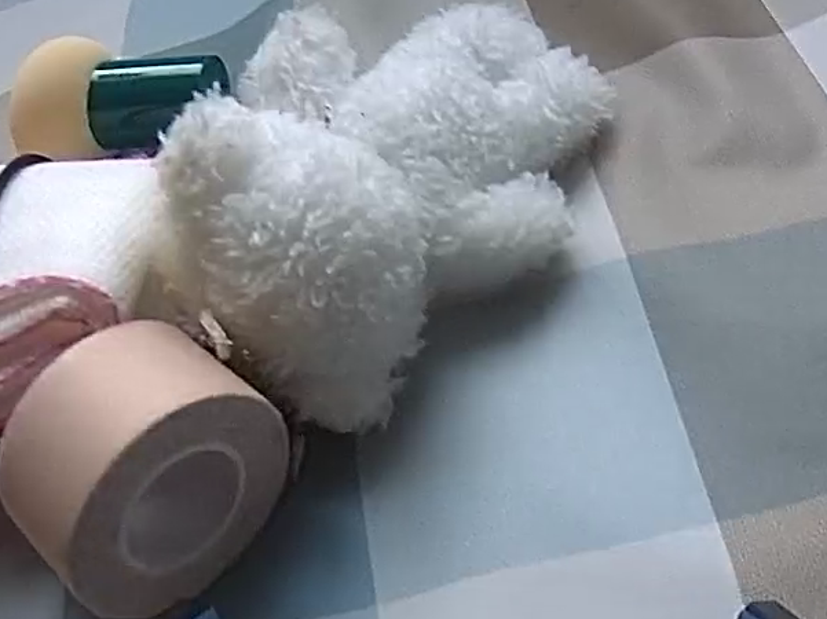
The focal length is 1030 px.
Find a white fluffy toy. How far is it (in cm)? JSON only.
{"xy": [336, 196], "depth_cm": 17.8}
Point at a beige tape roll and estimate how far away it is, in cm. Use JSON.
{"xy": [138, 462], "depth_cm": 15.7}
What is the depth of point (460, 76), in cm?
21.2
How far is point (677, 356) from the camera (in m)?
0.20
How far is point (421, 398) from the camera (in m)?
0.20
